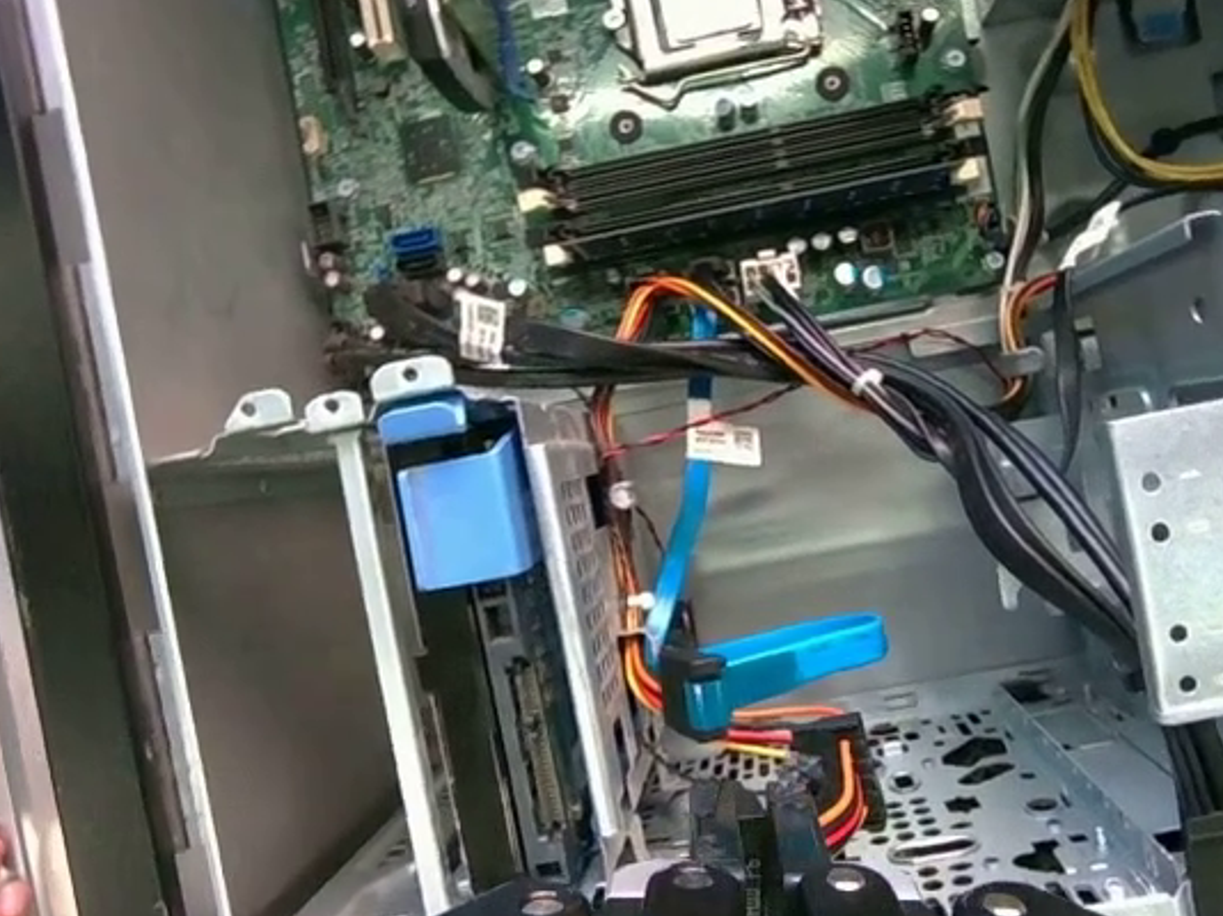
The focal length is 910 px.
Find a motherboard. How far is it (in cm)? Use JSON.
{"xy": [564, 101], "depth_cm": 32.5}
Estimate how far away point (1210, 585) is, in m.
0.17
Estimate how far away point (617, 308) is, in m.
0.33
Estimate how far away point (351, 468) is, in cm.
19.3
